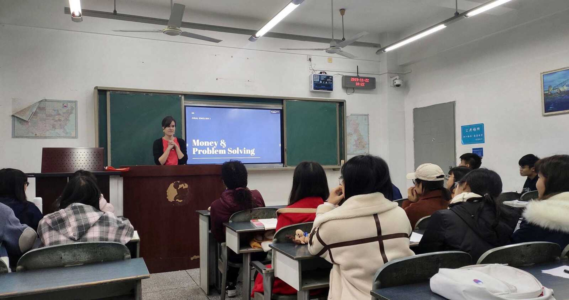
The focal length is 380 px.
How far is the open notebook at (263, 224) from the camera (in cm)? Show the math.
Opposite edges: (250, 221), (277, 220)
Real span ≈ 19.3 cm
Span in pixels = √((277 - 250)² + (221 - 220)²) = 27 px
Distance from the camera = focal length × real span / span in pixels = 380 × 19.3 / 27 = 271.6 cm
